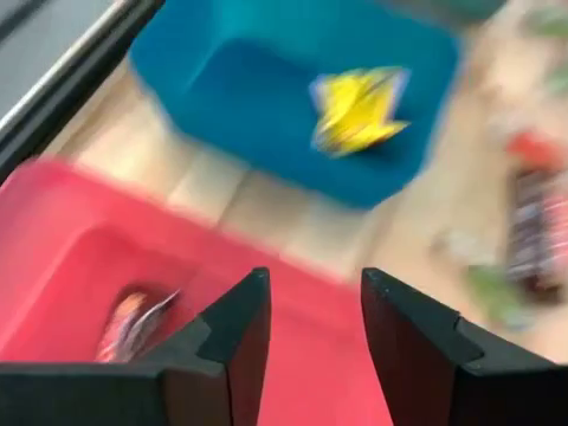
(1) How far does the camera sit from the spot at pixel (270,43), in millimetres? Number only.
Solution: 311
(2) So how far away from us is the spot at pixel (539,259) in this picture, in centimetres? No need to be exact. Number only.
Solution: 25
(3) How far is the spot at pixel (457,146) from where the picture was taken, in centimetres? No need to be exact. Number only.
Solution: 30
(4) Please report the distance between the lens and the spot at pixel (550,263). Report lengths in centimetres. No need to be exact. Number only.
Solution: 24
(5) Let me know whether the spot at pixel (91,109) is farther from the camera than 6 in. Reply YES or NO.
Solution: YES.
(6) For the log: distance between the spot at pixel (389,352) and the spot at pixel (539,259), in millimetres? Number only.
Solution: 215
